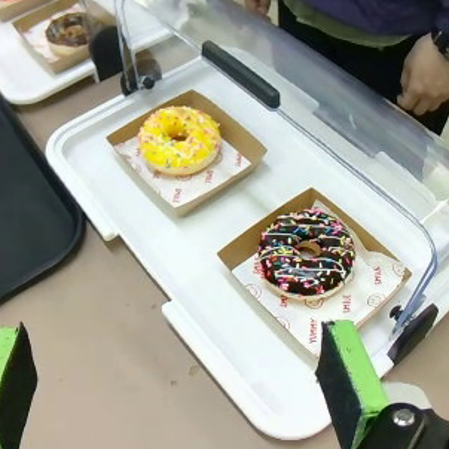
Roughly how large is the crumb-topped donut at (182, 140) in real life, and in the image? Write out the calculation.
Actual span ≈ 9.2 cm
Edges: (139, 141), (220, 141)
Span in the image = 220 - 139 = 81 px
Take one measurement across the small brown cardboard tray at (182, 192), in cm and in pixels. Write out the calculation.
Actual span ≈ 13.1 cm
Edges: (140, 180), (232, 119)
Span in the image = sqrt((232 - 140)^2 + (180 - 119)^2) = 110 px
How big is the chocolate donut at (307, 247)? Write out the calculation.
Actual span ≈ 9.1 cm
Edges: (257, 253), (354, 253)
Span in the image = 354 - 257 = 97 px
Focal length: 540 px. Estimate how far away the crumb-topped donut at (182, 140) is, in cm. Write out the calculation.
Depth = focal length * actual span / span in the image = 540 * 9.2 / 81 = 61.3 cm
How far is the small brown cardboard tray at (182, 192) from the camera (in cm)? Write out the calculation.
Depth = focal length * actual span / span in the image = 540 * 13.1 / 110 = 64.3 cm
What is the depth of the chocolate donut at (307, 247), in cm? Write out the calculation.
Depth = focal length * actual span / span in the image = 540 * 9.1 / 97 = 50.7 cm
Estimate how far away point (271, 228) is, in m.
0.52
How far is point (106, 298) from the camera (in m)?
0.52
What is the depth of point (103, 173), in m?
0.62
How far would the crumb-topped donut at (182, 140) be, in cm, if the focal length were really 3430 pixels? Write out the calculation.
Depth = focal length * actual span / span in the image = 3430 * 9.2 / 81 = 389.6 cm
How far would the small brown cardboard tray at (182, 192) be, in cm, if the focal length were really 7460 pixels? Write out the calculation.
Depth = focal length * actual span / span in the image = 7460 * 13.1 / 110 = 888.4 cm
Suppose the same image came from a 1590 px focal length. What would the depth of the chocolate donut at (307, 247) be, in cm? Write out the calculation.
Depth = focal length * actual span / span in the image = 1590 * 9.1 / 97 = 149.2 cm
